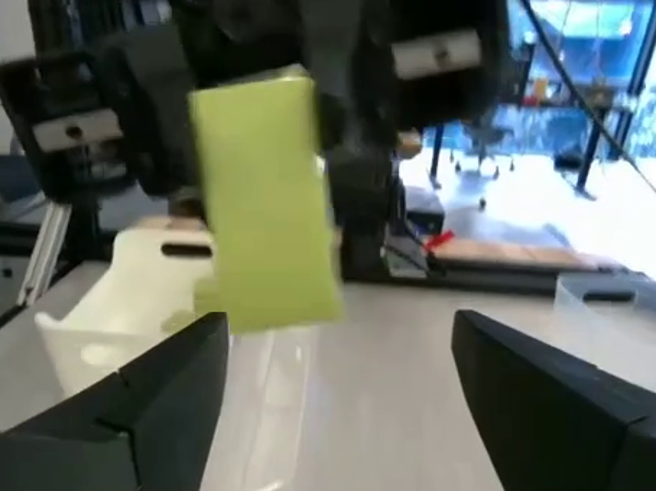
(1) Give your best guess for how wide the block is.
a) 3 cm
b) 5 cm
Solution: a
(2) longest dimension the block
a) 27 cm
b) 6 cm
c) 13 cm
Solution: b
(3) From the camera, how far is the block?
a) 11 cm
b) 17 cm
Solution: a
